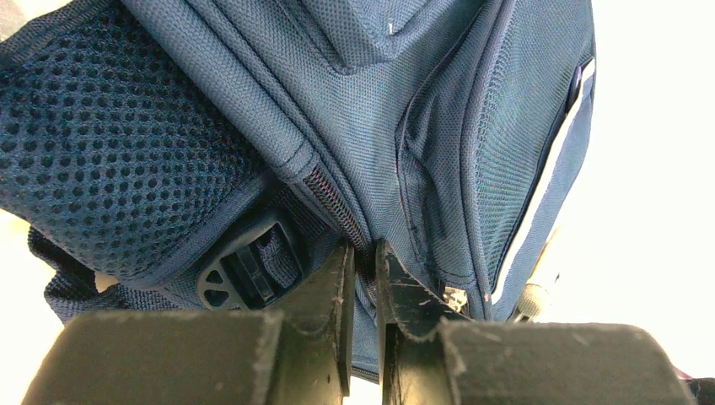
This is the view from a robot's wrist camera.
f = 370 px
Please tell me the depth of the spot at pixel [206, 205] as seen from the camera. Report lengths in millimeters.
It's 115 mm away.
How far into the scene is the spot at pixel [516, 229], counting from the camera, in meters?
Roughly 0.226 m.
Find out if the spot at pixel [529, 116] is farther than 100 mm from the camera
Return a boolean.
True
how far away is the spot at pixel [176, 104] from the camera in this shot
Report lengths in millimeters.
About 106 mm from the camera.
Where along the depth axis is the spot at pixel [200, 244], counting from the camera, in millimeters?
115 mm.
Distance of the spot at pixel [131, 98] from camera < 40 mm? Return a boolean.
False
